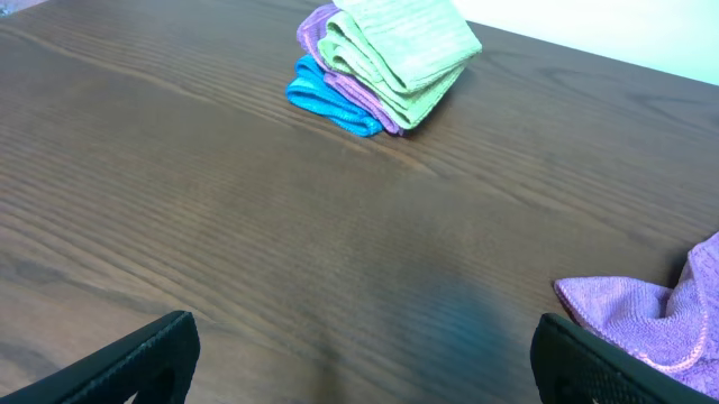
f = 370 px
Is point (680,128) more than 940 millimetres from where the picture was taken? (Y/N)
N
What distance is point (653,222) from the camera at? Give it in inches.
About 12.0 inches
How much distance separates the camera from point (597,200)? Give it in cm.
About 31.4 centimetres
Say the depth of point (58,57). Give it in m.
About 0.366 metres
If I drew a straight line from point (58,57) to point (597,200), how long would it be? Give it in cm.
About 53.4 centimetres
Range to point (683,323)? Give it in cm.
About 19.9 centimetres
